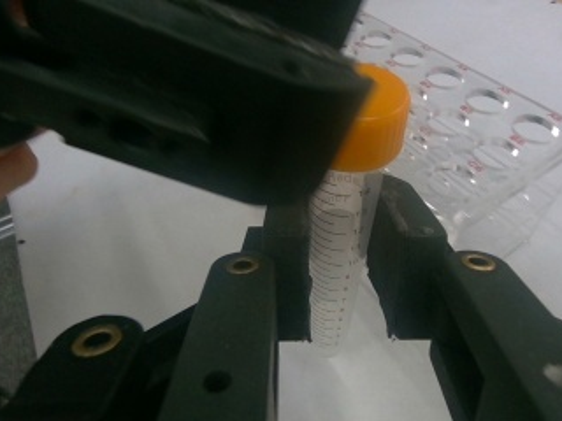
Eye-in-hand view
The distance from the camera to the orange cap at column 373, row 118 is 6 centimetres.
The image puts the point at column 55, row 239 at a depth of 23 centimetres.
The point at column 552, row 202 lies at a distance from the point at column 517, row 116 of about 8 centimetres.
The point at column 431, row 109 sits 16 centimetres from the camera.
